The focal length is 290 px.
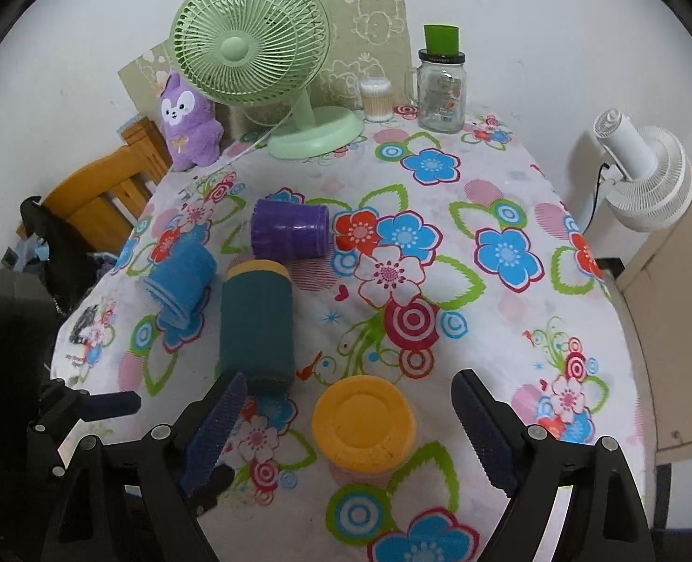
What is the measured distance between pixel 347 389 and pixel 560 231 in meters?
0.316

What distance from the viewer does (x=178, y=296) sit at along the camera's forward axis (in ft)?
0.828

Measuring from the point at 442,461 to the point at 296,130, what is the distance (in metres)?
0.509

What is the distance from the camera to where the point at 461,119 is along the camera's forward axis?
0.391 meters

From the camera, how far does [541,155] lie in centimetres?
56.1

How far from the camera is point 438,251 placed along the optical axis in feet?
0.942

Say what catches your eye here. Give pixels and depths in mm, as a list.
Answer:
- floral worktop [491, 311]: 241 mm

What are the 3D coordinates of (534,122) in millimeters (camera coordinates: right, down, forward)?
(441, -382, 489)

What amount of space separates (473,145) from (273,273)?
369 millimetres

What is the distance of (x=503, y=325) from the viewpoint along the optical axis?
23.1cm

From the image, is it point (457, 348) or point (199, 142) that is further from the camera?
point (199, 142)

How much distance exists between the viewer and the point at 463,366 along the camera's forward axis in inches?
8.64

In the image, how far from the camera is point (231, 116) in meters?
0.513

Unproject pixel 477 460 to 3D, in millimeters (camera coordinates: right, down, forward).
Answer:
(103, 139, 175)

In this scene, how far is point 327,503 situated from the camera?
0.175 meters

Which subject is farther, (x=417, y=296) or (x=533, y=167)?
(x=533, y=167)

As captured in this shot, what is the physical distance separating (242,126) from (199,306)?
0.444 metres
